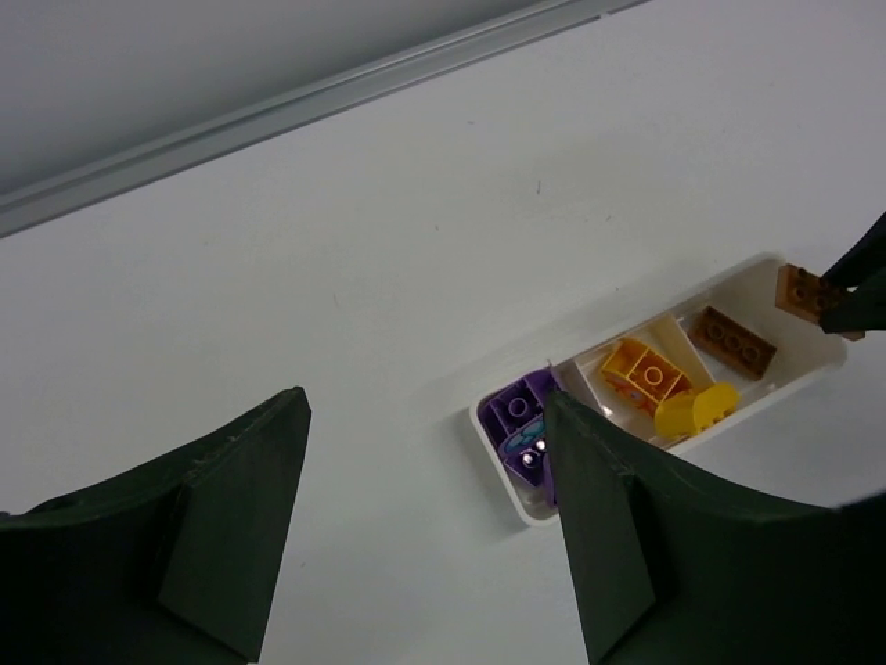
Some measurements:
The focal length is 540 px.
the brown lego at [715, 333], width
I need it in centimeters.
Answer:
3
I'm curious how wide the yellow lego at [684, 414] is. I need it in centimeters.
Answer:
3
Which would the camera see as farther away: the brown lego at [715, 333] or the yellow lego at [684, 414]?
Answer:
brown lego
